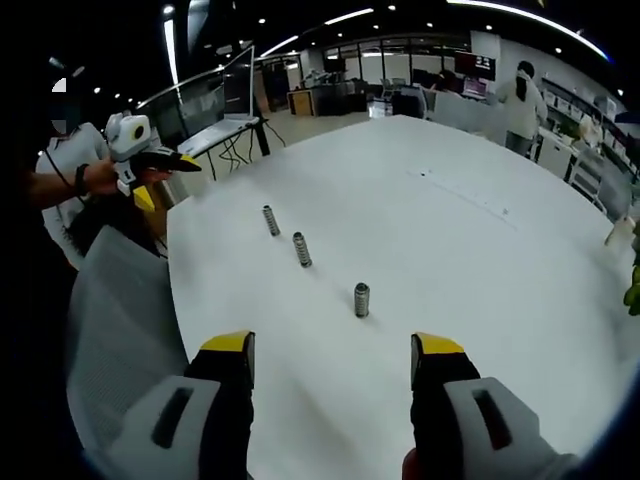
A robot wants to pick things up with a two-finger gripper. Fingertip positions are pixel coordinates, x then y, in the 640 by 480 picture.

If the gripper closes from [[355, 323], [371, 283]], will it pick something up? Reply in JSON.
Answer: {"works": true}

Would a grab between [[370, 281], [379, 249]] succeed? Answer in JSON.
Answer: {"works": false, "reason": "misses"}

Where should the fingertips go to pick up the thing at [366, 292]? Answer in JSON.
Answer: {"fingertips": [[351, 313], [373, 292]]}

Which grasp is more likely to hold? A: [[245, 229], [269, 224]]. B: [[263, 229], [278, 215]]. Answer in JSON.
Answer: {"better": "B", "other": "finger_hits_object"}

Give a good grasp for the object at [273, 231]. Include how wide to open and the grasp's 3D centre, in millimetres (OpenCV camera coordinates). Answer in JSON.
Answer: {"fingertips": [[261, 226], [281, 218]], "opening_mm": 36, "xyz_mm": [-96, -37, 347]}

